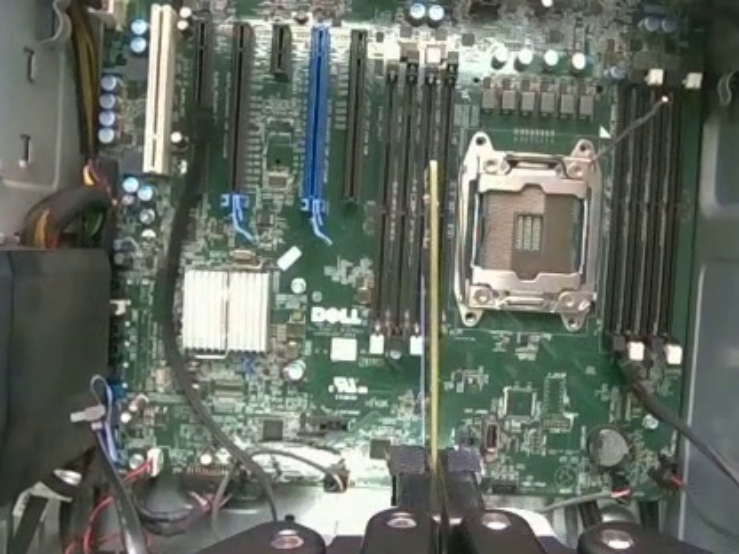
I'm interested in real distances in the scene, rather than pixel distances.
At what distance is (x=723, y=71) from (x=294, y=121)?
0.744 ft

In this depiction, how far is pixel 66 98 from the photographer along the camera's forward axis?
0.350 meters

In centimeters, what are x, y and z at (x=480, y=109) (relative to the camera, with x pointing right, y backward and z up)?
(5.9, -36.9, 8.9)

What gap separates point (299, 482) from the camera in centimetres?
38.1

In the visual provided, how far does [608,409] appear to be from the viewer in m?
0.379

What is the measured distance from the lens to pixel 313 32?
365 millimetres

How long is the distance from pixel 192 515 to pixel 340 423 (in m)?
0.095

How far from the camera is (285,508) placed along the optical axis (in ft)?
1.251

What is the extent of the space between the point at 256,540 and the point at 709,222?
331 millimetres

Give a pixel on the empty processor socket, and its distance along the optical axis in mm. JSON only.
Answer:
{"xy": [528, 224], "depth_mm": 371}

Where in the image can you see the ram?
(432,322)

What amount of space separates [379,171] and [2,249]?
18.5 cm

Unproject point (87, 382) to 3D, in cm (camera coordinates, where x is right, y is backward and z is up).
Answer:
(-13.2, -33.3, -4.9)

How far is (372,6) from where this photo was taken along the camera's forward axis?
368 mm

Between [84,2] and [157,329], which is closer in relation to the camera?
[84,2]

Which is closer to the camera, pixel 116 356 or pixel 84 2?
pixel 84 2

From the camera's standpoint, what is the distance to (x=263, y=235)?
1.233 ft

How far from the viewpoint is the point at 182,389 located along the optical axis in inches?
14.97
